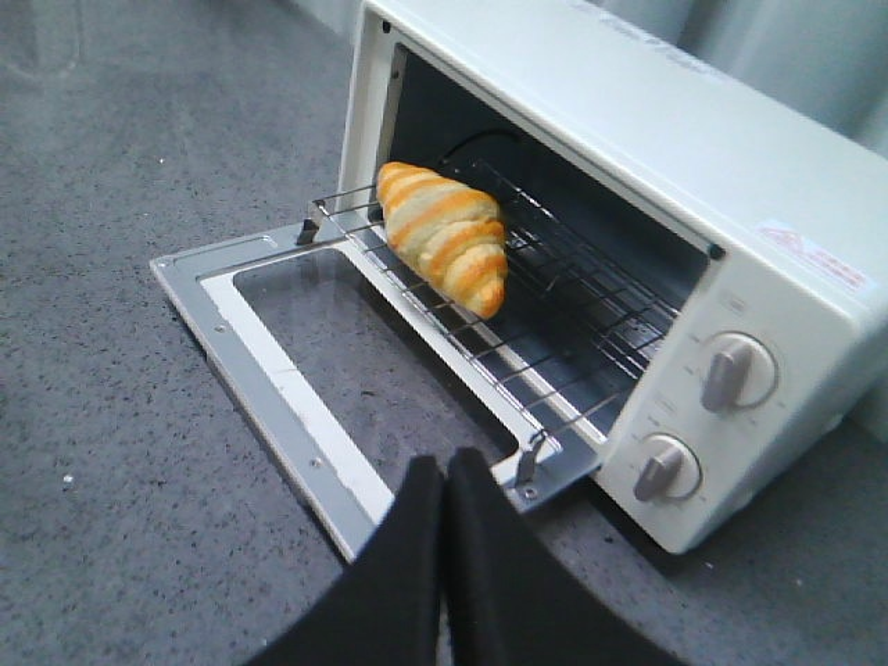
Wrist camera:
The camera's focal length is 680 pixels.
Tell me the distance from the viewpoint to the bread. Around 16.6 inches.
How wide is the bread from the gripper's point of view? Around 2.6 inches.
